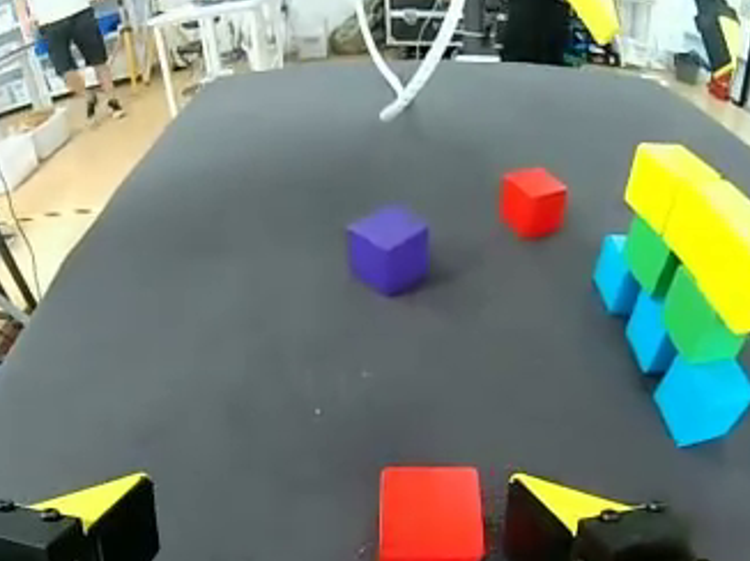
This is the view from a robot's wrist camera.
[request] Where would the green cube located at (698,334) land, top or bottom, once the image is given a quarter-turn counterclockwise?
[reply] Top
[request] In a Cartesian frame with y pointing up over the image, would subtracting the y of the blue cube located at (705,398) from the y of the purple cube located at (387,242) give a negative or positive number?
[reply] Positive
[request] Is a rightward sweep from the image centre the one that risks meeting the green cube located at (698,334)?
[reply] Yes
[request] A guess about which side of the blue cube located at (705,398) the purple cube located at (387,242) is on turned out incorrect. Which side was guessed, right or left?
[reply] Right
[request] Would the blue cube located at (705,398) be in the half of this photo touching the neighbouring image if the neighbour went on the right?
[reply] Yes
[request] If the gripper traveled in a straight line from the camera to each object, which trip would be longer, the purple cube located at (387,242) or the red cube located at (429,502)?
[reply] The purple cube
